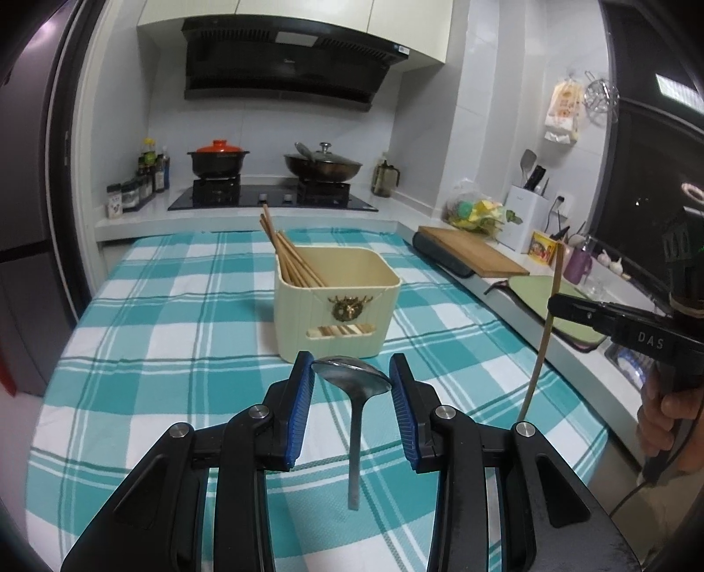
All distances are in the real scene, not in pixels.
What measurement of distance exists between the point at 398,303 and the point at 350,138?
1.064 meters

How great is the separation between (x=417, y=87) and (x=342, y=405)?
53.74 inches

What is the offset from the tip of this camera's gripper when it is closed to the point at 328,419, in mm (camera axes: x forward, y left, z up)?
(160, 25, -114)

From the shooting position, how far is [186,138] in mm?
937

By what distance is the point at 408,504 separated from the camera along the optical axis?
206 mm

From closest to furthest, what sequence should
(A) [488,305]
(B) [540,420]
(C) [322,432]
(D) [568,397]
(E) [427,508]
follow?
1. (E) [427,508]
2. (C) [322,432]
3. (B) [540,420]
4. (D) [568,397]
5. (A) [488,305]

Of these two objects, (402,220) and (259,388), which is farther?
(402,220)

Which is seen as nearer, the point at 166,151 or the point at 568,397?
the point at 568,397

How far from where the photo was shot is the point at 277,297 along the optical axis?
1.067ft

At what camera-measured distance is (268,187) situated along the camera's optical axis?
1094 millimetres

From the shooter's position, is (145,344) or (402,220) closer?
(145,344)

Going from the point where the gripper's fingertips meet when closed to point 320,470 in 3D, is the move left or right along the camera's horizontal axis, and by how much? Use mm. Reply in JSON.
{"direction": "left", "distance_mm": 29}

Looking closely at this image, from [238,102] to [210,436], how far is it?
134.6 cm

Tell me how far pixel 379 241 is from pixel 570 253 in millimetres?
708

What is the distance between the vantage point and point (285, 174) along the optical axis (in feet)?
4.028

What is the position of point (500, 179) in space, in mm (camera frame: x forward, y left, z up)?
(914, -609, 453)

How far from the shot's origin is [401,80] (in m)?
1.112

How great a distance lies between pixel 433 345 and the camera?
0.443 meters

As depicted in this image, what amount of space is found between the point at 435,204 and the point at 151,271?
3.339ft

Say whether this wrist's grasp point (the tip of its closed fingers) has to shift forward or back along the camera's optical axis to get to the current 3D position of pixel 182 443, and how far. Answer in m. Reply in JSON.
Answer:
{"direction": "back", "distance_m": 0.075}

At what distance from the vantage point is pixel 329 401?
1.030 ft

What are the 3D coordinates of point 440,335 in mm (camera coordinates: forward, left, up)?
(467, -164, -80)

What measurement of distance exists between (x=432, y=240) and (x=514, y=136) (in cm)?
61.9

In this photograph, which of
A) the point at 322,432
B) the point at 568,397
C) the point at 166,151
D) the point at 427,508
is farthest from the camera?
the point at 166,151

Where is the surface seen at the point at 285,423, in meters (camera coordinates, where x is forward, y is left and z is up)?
(0.072, 0.019, -0.039)

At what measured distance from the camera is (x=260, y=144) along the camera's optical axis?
3.598ft

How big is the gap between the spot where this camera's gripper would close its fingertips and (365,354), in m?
0.264
